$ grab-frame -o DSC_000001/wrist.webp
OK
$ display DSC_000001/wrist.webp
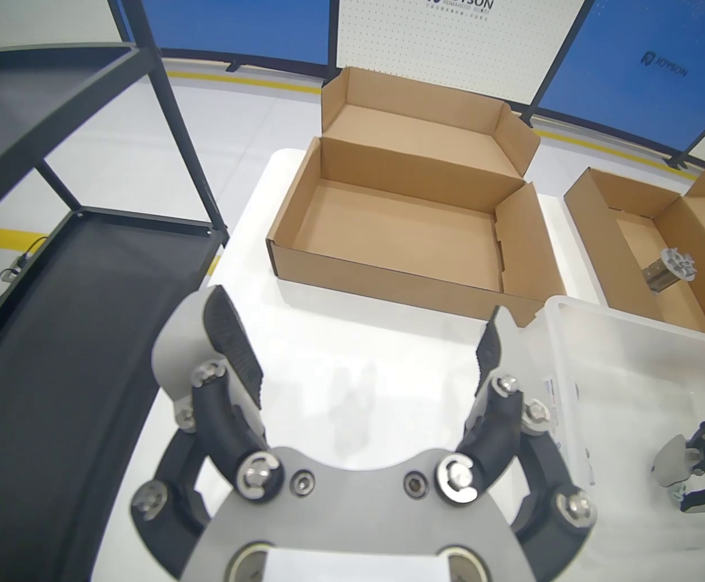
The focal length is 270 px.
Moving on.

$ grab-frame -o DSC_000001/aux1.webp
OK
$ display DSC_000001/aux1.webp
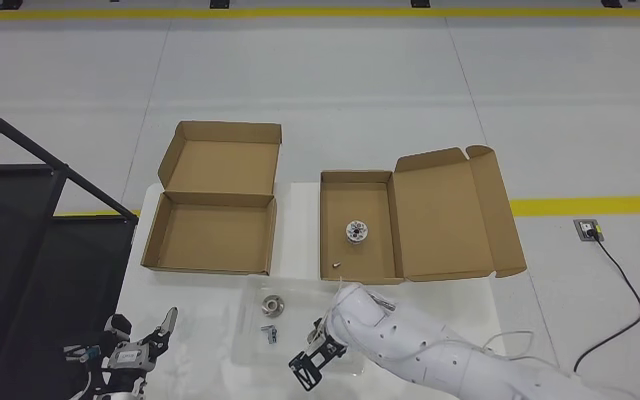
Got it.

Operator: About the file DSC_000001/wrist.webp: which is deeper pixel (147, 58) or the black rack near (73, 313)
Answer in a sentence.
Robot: The black rack near (73, 313) is farther.
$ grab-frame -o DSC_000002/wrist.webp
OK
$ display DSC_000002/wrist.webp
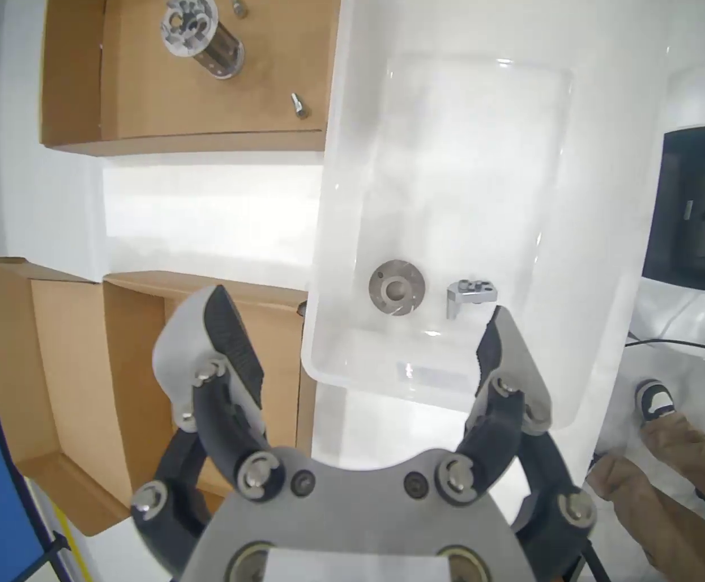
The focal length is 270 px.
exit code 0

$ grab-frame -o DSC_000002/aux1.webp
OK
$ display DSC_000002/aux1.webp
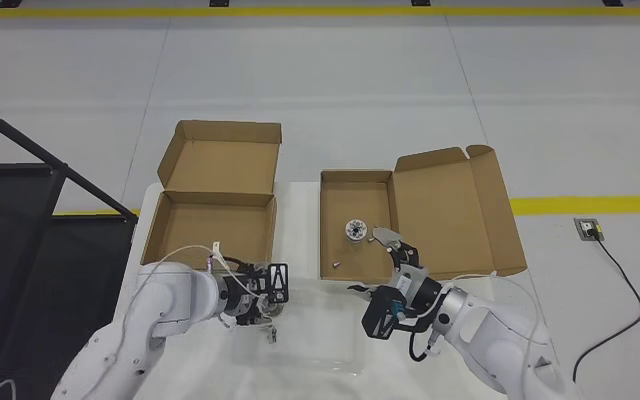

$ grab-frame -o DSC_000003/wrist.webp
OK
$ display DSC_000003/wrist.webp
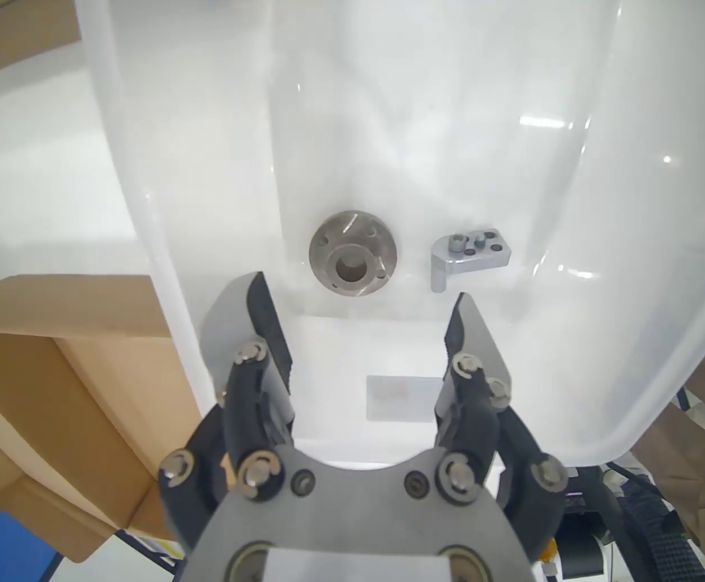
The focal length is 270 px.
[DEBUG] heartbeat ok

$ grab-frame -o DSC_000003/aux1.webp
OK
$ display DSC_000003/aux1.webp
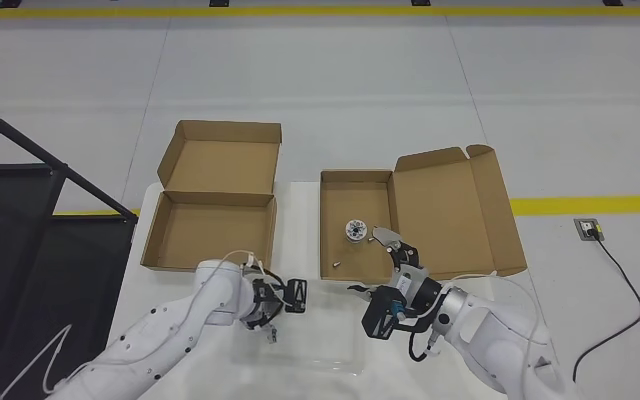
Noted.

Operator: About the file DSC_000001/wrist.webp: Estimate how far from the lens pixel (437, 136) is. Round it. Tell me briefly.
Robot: Close to 47 cm.
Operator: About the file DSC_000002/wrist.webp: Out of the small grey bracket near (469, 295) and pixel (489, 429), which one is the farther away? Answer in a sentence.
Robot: That's the small grey bracket near (469, 295).
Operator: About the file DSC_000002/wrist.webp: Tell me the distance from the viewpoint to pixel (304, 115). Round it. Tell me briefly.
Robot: 25 cm from the camera.
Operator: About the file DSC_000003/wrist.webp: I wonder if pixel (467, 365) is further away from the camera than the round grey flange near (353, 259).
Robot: No
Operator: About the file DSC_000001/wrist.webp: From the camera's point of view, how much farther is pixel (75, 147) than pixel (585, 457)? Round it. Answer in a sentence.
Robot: Pixel (75, 147) sits 109 cm further back.
